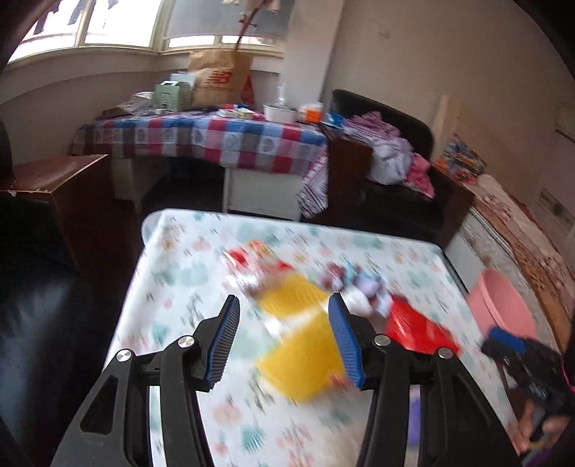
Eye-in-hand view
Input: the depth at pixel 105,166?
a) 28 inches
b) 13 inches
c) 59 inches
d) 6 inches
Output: b
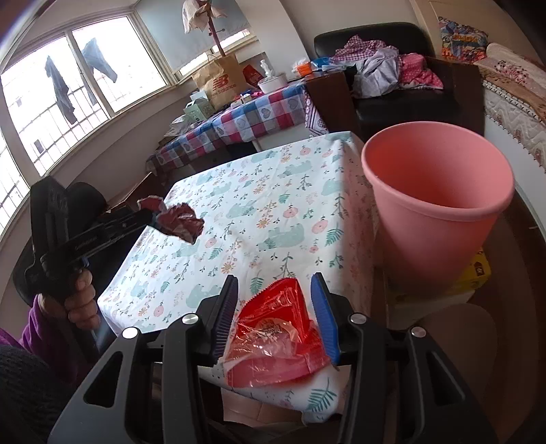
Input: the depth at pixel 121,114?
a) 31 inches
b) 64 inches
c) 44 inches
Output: c
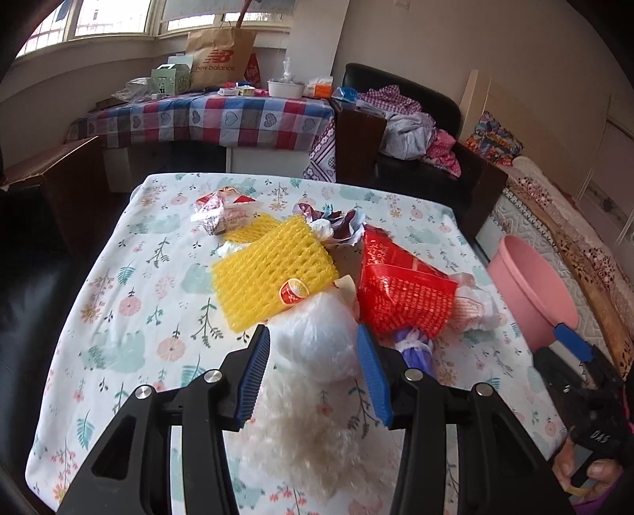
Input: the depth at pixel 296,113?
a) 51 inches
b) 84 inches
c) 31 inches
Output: c
